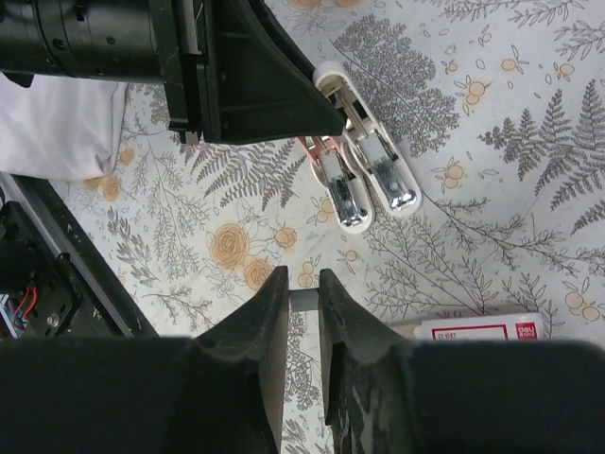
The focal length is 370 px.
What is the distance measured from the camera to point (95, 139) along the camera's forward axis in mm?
408

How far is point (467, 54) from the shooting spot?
0.26 metres

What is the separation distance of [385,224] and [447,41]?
0.14 metres

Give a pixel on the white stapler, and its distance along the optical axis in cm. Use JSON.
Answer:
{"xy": [373, 166], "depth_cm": 25.7}

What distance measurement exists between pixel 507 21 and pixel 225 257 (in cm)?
27.8

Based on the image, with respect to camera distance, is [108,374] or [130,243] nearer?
[108,374]

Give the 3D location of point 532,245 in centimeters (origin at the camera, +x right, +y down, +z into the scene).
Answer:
(14.1, 0.9, 22.8)

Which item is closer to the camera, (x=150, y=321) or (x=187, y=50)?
(x=187, y=50)

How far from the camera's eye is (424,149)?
0.26m

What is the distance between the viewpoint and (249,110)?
0.720ft

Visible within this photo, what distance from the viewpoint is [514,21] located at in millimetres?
248

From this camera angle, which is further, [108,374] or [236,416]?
[236,416]

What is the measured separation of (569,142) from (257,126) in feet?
0.63

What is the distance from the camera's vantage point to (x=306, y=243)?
294 millimetres

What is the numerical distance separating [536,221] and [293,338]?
18.8 cm

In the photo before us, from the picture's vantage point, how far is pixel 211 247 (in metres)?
0.34

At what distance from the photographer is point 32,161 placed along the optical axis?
45.8cm

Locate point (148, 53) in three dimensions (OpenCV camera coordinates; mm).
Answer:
(-80, -90, 186)
